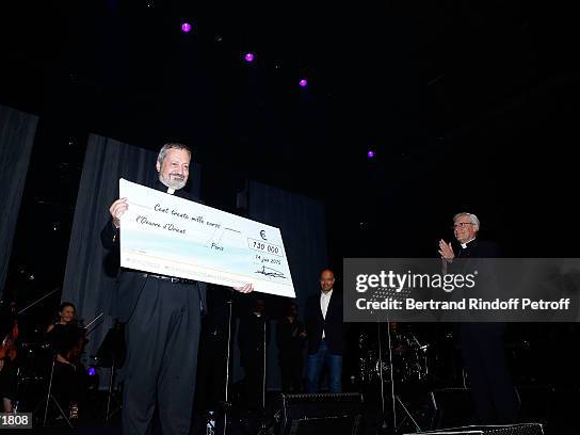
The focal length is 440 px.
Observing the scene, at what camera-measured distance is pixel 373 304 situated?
6.72 metres

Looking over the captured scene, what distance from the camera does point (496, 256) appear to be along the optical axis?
12.8ft

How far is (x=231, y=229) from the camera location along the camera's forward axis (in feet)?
8.62

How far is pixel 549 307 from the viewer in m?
6.96

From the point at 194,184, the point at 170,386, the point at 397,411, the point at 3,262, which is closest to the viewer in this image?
the point at 170,386

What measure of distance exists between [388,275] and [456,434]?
22.6ft

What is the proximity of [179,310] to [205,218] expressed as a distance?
1.80 feet

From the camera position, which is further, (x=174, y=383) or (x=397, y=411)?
(x=397, y=411)

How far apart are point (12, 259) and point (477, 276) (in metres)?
6.41

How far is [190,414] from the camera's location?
7.11 feet

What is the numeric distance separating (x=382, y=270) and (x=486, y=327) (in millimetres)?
5581

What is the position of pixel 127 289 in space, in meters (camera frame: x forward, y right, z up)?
(2.21, -0.81, -0.36)

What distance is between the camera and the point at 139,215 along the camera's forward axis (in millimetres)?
2188

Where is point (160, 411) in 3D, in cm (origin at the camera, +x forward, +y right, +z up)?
(213, -62, -93)

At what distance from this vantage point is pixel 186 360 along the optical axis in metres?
2.21

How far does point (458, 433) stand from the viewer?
6.45 feet

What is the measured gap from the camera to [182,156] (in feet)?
8.08

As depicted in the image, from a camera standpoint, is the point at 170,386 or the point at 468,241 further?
the point at 468,241

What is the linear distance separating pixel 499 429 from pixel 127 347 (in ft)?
5.91

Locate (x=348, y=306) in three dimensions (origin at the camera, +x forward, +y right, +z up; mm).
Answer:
(8217, 1072, -1644)

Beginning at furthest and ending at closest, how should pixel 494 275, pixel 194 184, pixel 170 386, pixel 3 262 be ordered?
pixel 194 184, pixel 3 262, pixel 494 275, pixel 170 386

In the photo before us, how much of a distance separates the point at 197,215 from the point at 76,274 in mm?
5517

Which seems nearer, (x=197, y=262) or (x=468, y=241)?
(x=197, y=262)
